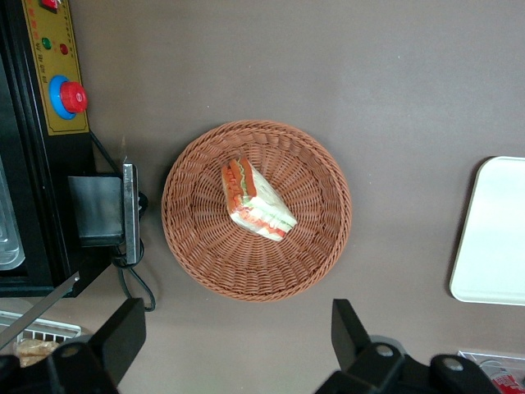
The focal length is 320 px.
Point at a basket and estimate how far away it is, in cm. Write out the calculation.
Location: (184, 247)
Opposite edges: (161, 211), (351, 211)
Span in pixels = 351 - 161 = 190 px
True span: about 29.4 cm
Depth = focal length * true span / span in pixels = 320 * 29.4 / 190 = 49.5 cm
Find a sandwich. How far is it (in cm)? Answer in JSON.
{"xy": [256, 199], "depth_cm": 40.4}
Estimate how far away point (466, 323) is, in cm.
59.9
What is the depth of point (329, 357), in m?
0.623
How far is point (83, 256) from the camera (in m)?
0.480
